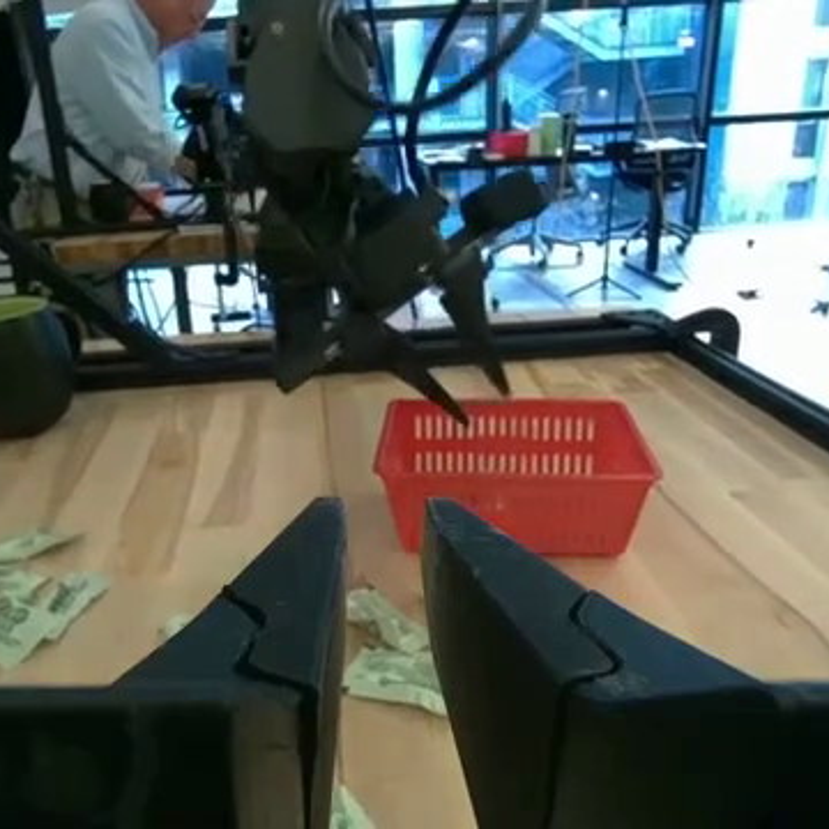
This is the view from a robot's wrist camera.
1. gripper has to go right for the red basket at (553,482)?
Yes.
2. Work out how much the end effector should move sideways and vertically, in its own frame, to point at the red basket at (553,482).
10.8 centimetres to the right, then 11.7 centimetres down.
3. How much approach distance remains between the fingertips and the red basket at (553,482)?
25.9 centimetres.
